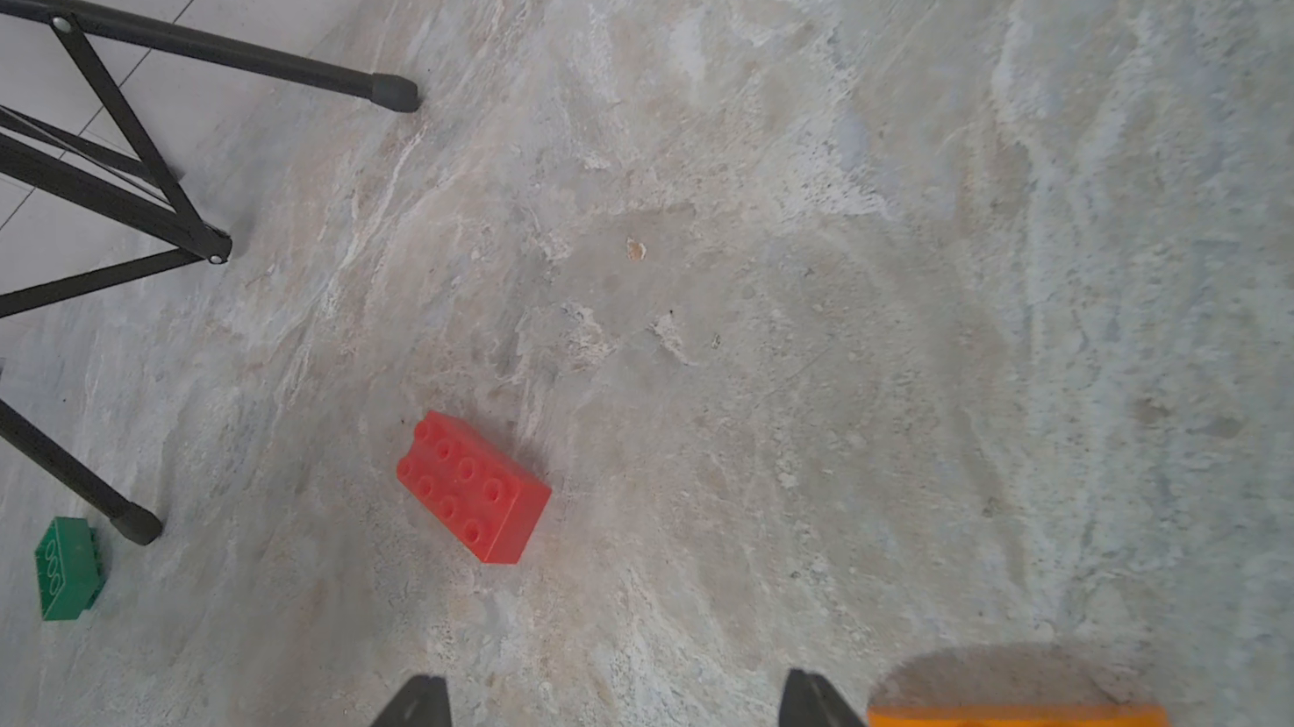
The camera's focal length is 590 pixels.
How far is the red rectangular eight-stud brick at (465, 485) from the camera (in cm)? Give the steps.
Real size ≈ 6.3 cm
Edge pixels: (412, 444), (529, 535)
Size in the image = √((529 - 412)² + (535 - 444)²) = 148 px
Distance = focal length × real size / size in the image = 590 × 6.3 / 148 = 25.1 cm
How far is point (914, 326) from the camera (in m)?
0.18
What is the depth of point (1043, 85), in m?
0.18
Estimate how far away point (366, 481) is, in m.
0.29
